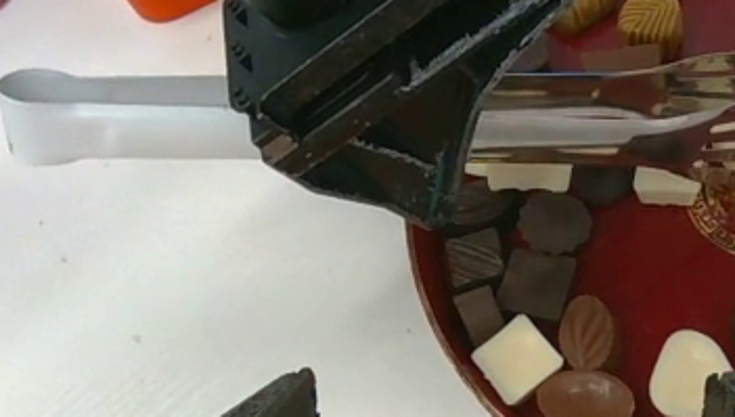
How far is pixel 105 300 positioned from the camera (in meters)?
0.441

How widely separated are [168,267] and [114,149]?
164 mm

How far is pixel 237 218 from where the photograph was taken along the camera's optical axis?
441 millimetres

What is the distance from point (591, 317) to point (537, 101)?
0.278 ft

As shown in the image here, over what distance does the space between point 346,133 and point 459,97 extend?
37mm

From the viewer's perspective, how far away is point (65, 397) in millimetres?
420

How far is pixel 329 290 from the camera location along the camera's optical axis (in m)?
0.406

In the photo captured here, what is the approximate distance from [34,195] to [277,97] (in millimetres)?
274

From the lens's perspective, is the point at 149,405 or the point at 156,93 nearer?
the point at 156,93

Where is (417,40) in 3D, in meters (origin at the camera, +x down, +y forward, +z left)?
(-0.045, 0.253, -0.015)

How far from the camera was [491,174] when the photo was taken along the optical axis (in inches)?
14.85

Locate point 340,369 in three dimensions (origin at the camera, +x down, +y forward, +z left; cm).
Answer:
(6.8, 38.4, 1.0)

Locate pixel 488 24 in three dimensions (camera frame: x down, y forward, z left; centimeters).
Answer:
(-4.8, 24.2, -3.3)

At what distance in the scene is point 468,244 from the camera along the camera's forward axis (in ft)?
1.227

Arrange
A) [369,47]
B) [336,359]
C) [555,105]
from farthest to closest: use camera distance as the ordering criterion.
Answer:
[336,359]
[555,105]
[369,47]

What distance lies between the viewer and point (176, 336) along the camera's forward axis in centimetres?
41.8

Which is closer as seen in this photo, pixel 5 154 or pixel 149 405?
pixel 149 405

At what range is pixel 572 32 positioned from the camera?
429 mm

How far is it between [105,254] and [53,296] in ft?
0.100

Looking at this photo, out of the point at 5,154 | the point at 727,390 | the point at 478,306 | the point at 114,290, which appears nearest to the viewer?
the point at 727,390

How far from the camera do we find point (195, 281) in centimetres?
43.0

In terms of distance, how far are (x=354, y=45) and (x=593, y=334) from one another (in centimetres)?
15.8

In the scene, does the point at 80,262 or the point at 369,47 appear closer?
the point at 369,47
